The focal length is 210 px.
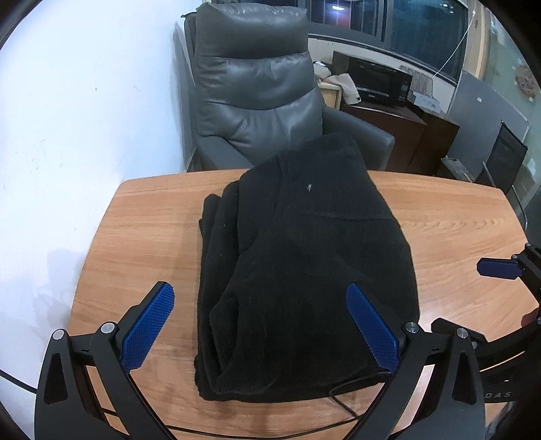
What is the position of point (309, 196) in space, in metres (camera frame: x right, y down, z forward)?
(0.054, -0.035, 0.242)

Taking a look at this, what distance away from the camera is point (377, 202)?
0.240m

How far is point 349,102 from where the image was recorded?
1030mm

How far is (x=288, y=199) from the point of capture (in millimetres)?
239

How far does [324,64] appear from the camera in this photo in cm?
95.7

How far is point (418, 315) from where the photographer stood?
0.166 metres

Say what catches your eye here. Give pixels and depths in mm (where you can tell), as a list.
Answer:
- black microwave oven (378, 83): 990 mm
- plain white wall (84, 118)
- padded grey leather armchair (256, 88): 710 mm
- rounded wooden table (439, 216): 323 mm
- dark cabinet (402, 132): 1143 mm

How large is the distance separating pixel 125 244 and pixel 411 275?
1.407 feet

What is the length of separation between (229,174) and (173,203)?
0.124m

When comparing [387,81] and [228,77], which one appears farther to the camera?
[387,81]

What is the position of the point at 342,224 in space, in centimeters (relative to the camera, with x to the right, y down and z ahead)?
(8.6, -0.1, 21.7)

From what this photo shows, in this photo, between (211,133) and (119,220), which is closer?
(119,220)

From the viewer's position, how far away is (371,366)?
13.6 cm

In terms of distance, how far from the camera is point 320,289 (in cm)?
16.1

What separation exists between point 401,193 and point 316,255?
315 mm

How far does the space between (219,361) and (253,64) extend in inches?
35.93

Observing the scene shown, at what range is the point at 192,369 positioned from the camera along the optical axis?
19.2cm
